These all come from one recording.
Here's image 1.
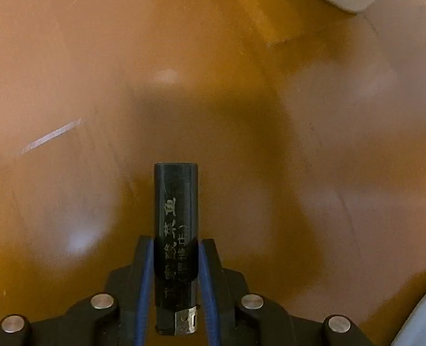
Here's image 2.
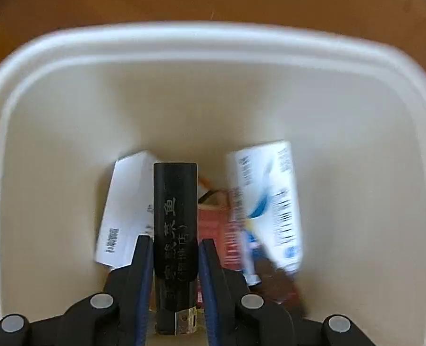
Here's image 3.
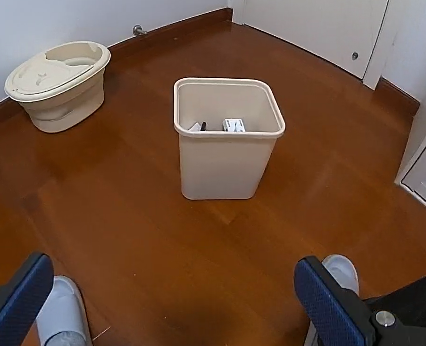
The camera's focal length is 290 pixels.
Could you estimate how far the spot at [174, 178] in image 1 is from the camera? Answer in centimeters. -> 11.8
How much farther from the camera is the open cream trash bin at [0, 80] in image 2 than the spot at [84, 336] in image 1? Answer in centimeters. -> 7.2
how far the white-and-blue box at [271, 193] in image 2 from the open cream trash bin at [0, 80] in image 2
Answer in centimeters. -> 23.3
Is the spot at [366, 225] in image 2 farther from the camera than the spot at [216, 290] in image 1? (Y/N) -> Y.
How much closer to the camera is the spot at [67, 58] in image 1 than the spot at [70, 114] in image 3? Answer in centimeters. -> 69.5
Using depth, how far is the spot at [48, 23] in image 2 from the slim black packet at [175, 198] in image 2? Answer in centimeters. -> 43.5
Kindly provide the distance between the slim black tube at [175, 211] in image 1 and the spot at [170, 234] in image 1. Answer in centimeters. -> 0.9
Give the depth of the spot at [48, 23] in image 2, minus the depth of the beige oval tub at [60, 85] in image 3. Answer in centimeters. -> -36.4
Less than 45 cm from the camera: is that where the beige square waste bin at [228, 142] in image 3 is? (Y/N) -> N.
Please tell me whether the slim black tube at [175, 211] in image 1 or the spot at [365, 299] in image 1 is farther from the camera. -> spot at [365, 299] in image 1
